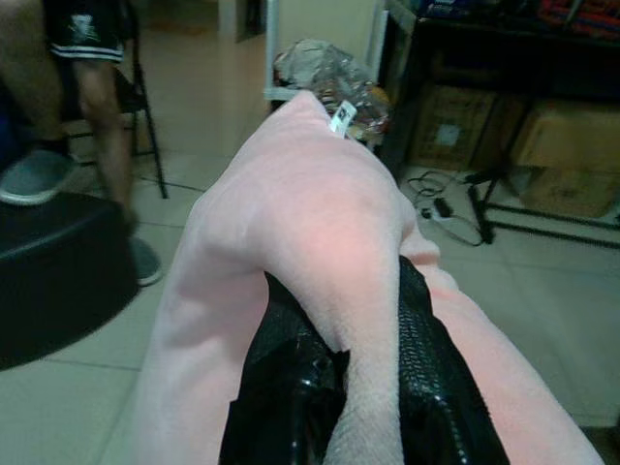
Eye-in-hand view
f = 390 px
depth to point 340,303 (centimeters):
6.2
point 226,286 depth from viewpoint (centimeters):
11.5
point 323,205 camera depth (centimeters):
7.2
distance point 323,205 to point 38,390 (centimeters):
110.1
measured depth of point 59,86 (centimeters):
88.9
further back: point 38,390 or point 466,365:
point 38,390
